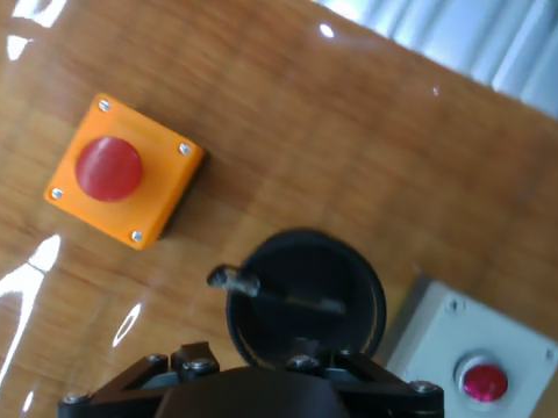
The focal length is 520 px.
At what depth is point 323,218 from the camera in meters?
0.39

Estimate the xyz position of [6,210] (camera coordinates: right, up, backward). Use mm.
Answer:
(-208, -1, -395)

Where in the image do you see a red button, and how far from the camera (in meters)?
[123,173], 0.305 meters

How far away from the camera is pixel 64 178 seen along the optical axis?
32.7 centimetres

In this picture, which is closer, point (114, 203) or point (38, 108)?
point (114, 203)

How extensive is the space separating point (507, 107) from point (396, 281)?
0.15m

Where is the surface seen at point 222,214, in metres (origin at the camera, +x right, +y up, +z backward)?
(-0.042, -0.004, -0.391)

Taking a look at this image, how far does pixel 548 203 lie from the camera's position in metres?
0.39

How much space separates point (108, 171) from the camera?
304mm

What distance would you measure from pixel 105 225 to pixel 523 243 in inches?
11.51

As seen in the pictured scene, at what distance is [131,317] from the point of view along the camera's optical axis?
15.54 inches

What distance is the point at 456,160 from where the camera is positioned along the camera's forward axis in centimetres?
38.7

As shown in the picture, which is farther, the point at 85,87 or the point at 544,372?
the point at 85,87

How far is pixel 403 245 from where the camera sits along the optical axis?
0.39 metres

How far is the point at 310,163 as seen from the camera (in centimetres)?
38.9

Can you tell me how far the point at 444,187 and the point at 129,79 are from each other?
0.808 feet

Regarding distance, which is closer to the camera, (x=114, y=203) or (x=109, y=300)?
(x=114, y=203)

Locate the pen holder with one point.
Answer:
[309,304]

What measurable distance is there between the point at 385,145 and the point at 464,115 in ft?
0.20
